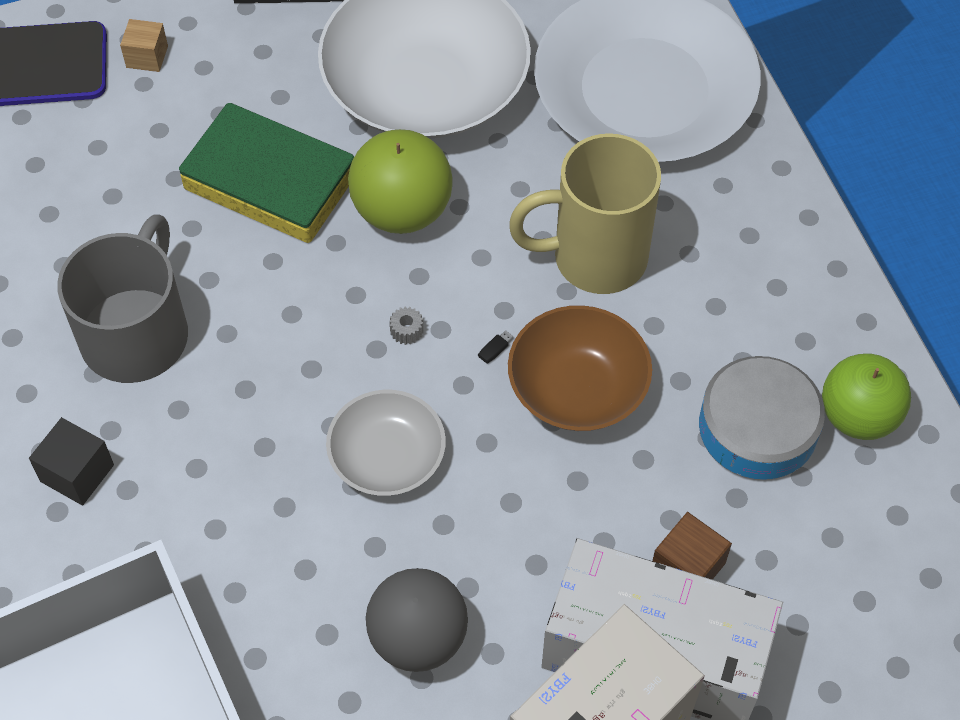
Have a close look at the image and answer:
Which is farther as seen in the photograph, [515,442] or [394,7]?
[394,7]

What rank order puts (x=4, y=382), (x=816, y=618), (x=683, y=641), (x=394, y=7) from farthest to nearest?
(x=394, y=7) > (x=4, y=382) > (x=816, y=618) > (x=683, y=641)

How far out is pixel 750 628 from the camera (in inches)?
42.51

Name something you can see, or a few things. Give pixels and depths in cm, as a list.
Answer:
- sponge (267, 172): 130.9 cm
- ball (416, 619): 108.7 cm

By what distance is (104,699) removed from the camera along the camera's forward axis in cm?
112.4

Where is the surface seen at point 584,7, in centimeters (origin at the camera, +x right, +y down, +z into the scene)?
(8.5, -28.7, 139.9)

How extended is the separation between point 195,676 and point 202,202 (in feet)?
1.263

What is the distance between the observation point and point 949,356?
2.049 m

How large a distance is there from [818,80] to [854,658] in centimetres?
126.8

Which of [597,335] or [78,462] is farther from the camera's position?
[597,335]

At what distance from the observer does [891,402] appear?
3.879 feet

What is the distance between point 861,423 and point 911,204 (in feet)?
3.413

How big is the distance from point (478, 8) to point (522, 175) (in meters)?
0.156

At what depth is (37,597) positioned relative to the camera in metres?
1.085

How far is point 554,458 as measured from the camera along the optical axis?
1217mm

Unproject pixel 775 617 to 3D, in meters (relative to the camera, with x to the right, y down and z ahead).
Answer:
(0.187, 0.163, 1.084)

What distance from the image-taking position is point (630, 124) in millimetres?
1361

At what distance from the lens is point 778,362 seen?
3.990ft
